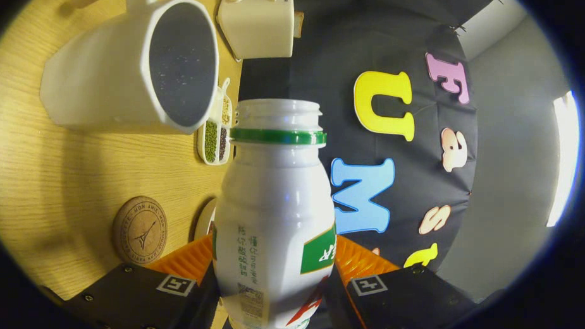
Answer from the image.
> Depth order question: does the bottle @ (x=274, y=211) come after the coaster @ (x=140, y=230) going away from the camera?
no
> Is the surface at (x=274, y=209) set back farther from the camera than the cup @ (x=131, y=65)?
yes
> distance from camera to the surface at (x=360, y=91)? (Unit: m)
Looking through the camera, the surface at (x=360, y=91) is about 0.757 m away.
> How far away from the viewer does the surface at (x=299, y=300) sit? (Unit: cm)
The estimated depth of the surface at (x=299, y=300) from the camera is 8.2 cm.
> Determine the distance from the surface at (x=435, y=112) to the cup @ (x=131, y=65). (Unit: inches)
The direct distance between the surface at (x=435, y=112) and the cup @ (x=131, y=65) works out to 43.0 in.
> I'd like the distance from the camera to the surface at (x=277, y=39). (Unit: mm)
The depth of the surface at (x=277, y=39) is 402 mm.
